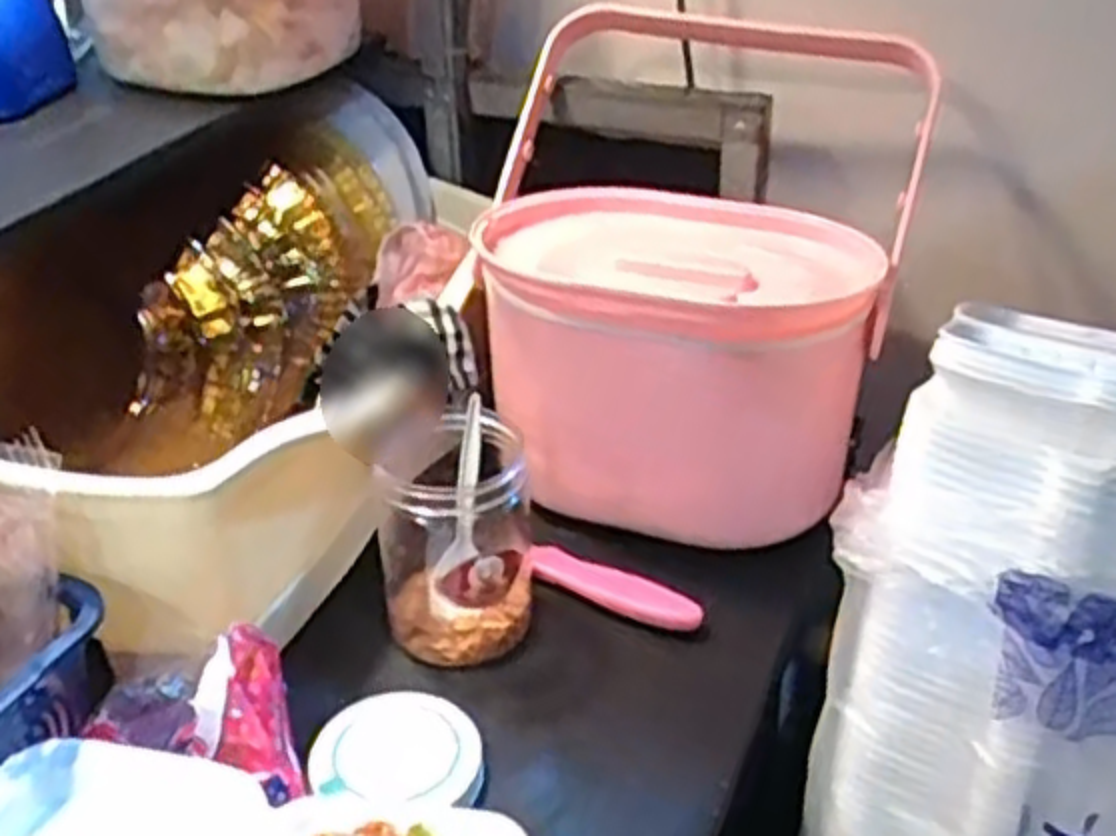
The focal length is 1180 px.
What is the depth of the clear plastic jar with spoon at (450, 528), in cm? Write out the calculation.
Edge pixels: (448, 410), (462, 668)
Physical span across the line of sight ≈ 15.3 cm
Span in the image = √((462 - 448)² + (668 - 410)²) = 258 px
Distance = focal length · physical span / span in the image = 1180 · 15.3 / 258 = 70.0 cm
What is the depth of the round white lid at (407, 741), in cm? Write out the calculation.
Edge pixels: (307, 756), (485, 768)
Physical span across the line of sight ≈ 9.4 cm
Span in the image = √((485 - 307)² + (768 - 756)²) = 178 px
Distance = focal length · physical span / span in the image = 1180 · 9.4 / 178 = 62.3 cm
